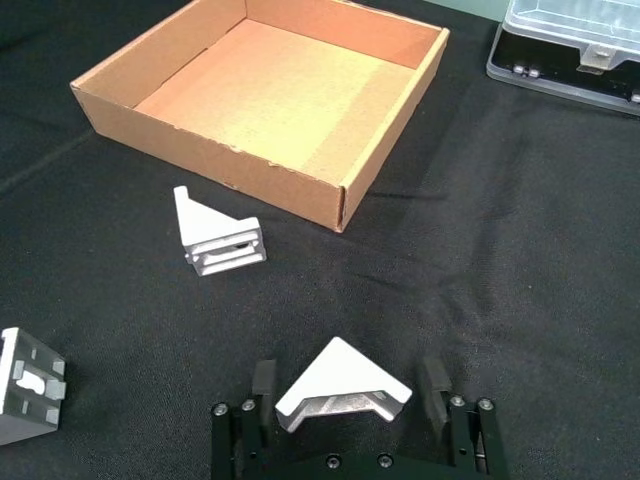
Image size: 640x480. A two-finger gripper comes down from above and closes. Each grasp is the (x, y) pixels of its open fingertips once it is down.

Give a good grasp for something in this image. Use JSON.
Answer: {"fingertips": [[208, 199], [224, 284]]}

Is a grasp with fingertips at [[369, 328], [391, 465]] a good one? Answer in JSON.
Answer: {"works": true}

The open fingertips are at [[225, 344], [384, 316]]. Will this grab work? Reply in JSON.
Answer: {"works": false, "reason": "misses"}

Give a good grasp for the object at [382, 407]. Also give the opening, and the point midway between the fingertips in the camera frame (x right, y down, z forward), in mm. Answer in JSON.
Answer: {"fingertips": [[328, 336], [342, 435]], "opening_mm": 46, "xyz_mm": [7, 67, 185]}

